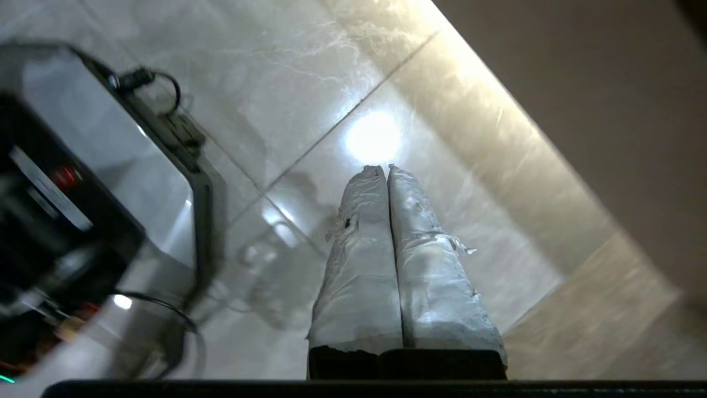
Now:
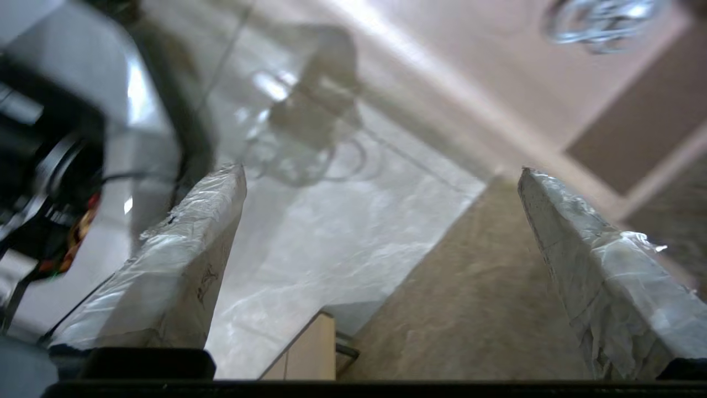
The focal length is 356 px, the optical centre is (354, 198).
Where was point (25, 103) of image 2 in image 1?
[83, 215]
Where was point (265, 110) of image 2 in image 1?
[274, 252]
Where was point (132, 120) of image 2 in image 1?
[166, 248]
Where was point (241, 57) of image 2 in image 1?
[267, 206]
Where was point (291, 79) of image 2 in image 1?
[305, 231]
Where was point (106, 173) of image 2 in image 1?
[120, 287]
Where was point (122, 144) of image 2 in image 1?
[147, 266]
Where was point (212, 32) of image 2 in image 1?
[252, 181]
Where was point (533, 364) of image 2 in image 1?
out of view
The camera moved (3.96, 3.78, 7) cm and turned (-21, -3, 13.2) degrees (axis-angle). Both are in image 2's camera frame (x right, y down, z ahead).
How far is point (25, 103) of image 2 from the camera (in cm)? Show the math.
Match in image 1: (83, 215)
Lens distortion: small
With the camera's turn undone = (83, 215) rotated by (21, 3, -13.2) degrees = (103, 144)
Disparity in x = 103 − 25 = 78 px
Pixels from centre = 103 − 354 = -251 px
Depth = (focal length × move right − pixels from centre × move ahead) ÷ disparity = (356 × 3.96 − (-251) × 7) ÷ 78 = (1409.76 − (-1757)) ÷ 78 = 3166.76 ÷ 78 = 40.6 cm
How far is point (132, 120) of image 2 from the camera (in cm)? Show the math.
Match in image 1: (166, 248)
Lens distortion: small
With the camera's turn undone = (166, 248) rotated by (21, 3, -13.2) degrees = (191, 156)
Disparity in x = 191 − 132 = 59 px
Pixels from centre = 191 − 354 = -163 px
Depth = (focal length × move right − pixels from centre × move ahead) ÷ disparity = (356 × 3.96 − (-163) × 7) ÷ 59 = (1409.76 − (-1141)) ÷ 59 = 2550.76 ÷ 59 = 43.2 cm
